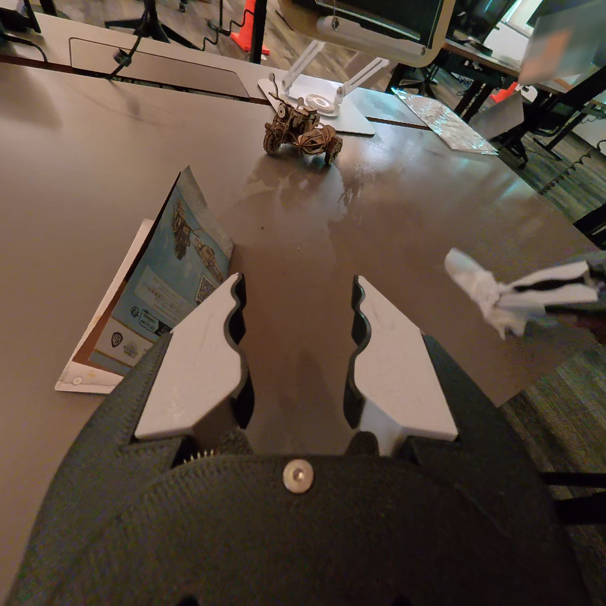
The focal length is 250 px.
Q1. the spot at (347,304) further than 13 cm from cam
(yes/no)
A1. yes

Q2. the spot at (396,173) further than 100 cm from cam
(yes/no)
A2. no

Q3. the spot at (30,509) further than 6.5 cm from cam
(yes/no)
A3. yes

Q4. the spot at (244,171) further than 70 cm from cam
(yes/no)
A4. no

